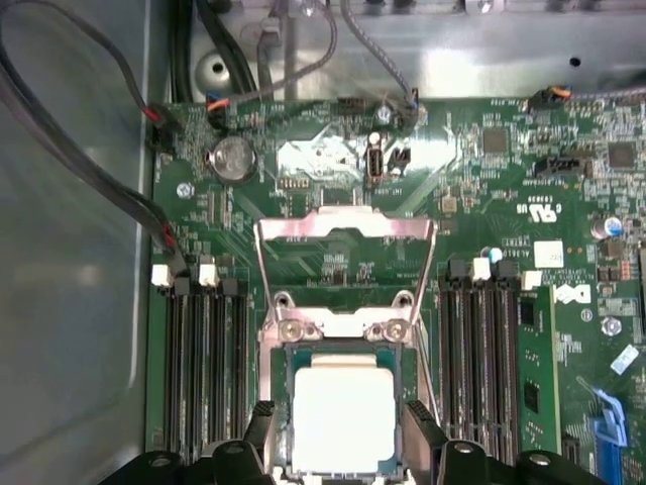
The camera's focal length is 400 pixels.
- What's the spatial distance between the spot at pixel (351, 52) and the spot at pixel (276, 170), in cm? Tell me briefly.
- Roughly 7.7 centimeters.
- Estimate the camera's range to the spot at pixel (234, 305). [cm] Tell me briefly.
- It's roughly 18.0 centimeters from the lens.
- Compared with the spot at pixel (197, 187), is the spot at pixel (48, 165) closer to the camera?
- Yes.
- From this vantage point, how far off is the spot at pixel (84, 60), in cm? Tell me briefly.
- 14.3 centimeters from the camera.
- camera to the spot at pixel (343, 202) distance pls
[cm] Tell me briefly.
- It's roughly 18.6 centimeters from the lens.
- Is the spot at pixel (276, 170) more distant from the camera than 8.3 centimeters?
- Yes.
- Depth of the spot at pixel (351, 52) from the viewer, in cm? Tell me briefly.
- 20.6 centimeters or so.
